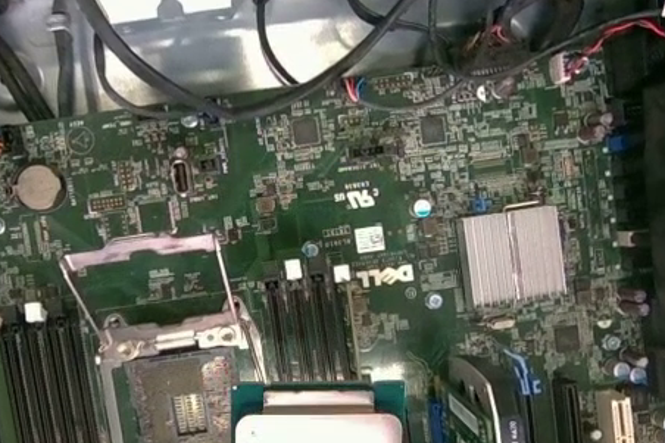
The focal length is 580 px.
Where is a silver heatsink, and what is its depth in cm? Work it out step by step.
Position in the image: (511, 250)
Opposite edges: (463, 263), (562, 250)
Span in the image = √((562 − 463)² + (263 − 250)²) = 100 px
Physical span ≈ 4.7 cm
Distance from the camera = focal length × physical span ÷ span in the image = 580 × 4.7 ÷ 100 = 27.3 cm
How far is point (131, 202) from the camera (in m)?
0.269
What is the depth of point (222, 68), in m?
0.280
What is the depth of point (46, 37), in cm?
28.0
